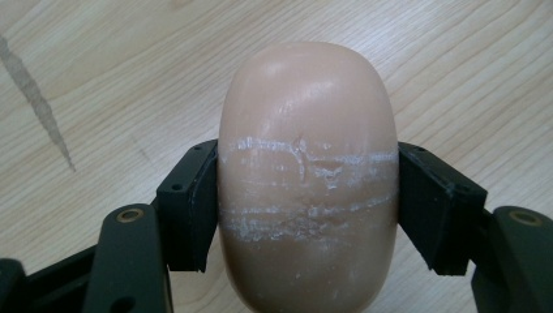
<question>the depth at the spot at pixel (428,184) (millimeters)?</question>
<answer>73 millimeters</answer>
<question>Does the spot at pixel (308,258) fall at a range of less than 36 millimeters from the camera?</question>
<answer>No</answer>
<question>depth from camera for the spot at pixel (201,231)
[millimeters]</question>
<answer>74 millimeters</answer>
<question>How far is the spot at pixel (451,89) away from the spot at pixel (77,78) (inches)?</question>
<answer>7.6 inches</answer>
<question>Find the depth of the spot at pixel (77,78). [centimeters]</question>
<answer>14.9 centimeters</answer>
